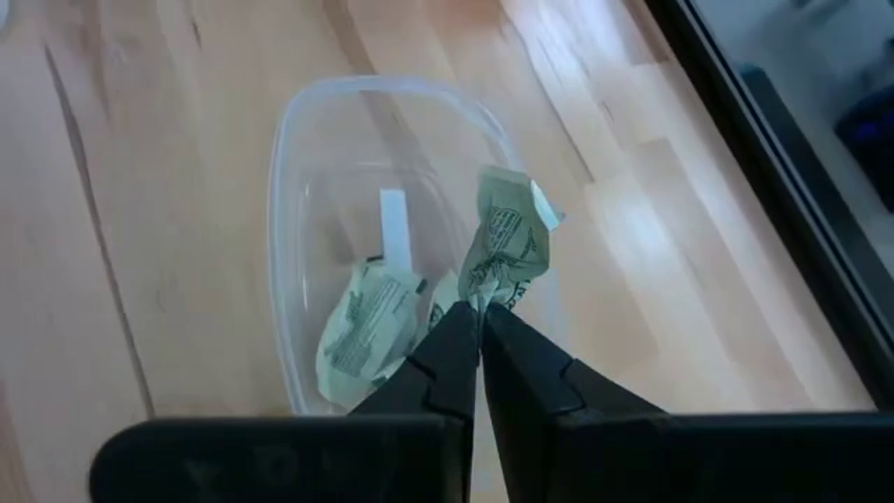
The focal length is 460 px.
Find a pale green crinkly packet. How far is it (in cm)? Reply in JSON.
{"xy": [507, 259], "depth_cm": 11.4}
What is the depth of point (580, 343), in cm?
21.9
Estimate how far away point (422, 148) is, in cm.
22.5
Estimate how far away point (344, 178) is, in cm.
20.5
